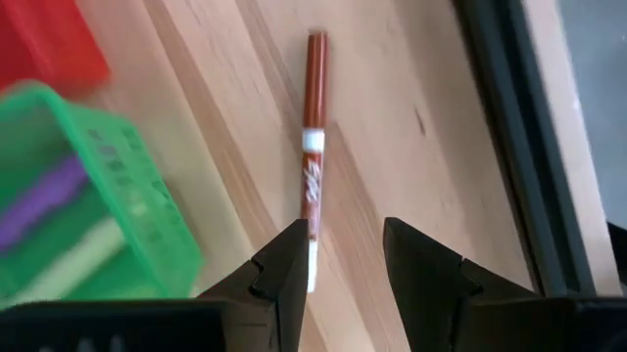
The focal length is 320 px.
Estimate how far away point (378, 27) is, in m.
0.151
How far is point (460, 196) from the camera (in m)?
0.166
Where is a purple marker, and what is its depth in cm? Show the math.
Pixel: (57, 186)
Endpoints: (27, 190), (46, 213)
Size in pixels = sqrt((46 - 27)**2 + (213 - 190)**2) = 30 px
Physical size ~ 1.5 cm
Depth = focal length * physical size / size in pixels = 320 * 1.5 / 30 = 16.0 cm
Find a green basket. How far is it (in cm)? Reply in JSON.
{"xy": [90, 130], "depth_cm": 12.2}
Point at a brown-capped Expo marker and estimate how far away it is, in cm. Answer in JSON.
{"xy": [314, 121], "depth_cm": 15.4}
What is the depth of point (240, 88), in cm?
16.2
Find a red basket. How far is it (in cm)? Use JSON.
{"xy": [51, 54], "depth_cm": 12.5}
